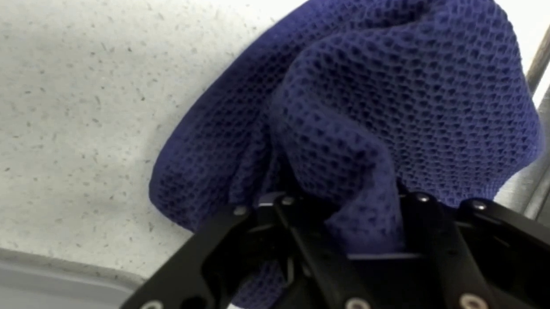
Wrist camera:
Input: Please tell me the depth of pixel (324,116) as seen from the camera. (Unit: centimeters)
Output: 11.9 centimetres
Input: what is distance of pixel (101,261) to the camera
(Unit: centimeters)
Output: 20.2 centimetres
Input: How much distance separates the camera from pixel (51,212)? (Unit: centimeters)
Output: 19.0 centimetres
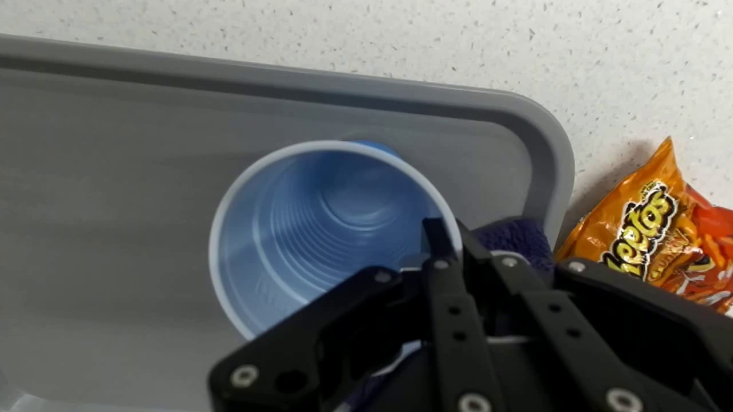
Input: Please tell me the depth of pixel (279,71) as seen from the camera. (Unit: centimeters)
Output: 22.7 centimetres
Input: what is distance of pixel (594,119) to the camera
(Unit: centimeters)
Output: 25.6 centimetres
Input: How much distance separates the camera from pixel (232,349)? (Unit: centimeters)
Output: 32.1 centimetres
